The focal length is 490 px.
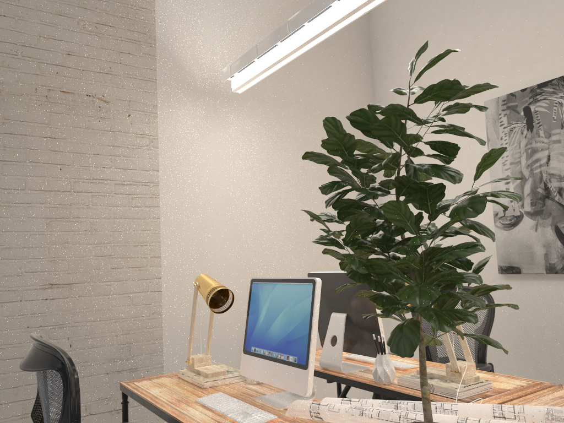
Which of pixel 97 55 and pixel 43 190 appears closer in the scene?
pixel 43 190

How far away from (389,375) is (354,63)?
2943 millimetres

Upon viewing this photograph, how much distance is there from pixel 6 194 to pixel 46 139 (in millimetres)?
380

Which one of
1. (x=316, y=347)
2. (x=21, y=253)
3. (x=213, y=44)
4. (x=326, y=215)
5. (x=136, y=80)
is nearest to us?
(x=326, y=215)

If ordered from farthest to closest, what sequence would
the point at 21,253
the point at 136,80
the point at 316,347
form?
the point at 316,347
the point at 136,80
the point at 21,253

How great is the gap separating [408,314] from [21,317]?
110 inches

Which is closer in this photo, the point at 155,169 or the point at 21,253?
the point at 21,253

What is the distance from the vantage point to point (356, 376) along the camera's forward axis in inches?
89.5

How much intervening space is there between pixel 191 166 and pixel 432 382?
6.73 feet

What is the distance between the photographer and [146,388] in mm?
2226

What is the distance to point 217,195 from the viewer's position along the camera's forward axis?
11.0 ft

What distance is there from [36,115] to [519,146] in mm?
2951

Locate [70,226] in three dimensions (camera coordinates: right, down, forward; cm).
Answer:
(-122, 4, 282)

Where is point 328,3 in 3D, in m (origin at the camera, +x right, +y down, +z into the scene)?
(0.21, -0.99, 2.23)

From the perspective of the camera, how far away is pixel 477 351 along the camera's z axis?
2.76m

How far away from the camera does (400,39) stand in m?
4.06

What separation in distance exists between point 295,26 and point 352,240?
5.33 ft

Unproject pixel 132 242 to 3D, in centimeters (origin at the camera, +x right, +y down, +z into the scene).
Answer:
(-92, 15, 300)

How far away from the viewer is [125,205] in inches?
118

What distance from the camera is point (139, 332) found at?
2.97 meters

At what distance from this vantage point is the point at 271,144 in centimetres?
365

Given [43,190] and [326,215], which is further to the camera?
[43,190]

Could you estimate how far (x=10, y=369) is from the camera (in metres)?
2.58
